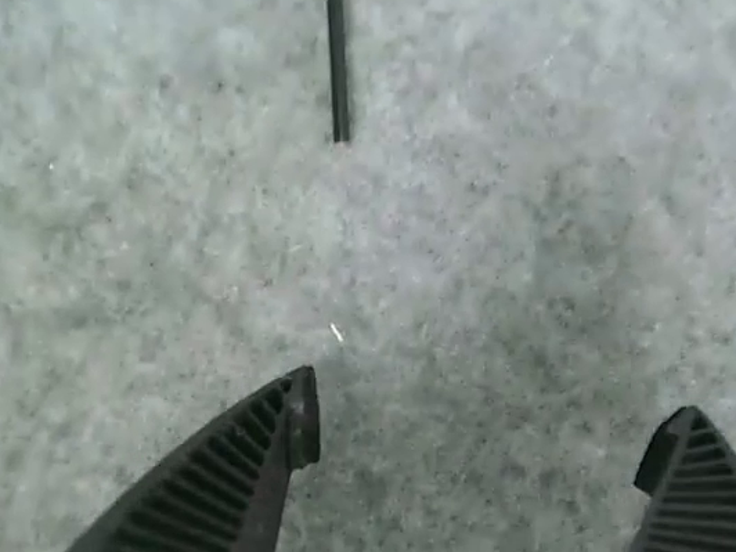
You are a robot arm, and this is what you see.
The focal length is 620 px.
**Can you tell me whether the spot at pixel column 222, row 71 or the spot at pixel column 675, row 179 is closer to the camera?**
spot at pixel column 222, row 71

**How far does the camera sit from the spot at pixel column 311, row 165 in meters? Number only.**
0.141

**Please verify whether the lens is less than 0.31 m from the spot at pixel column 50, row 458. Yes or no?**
yes

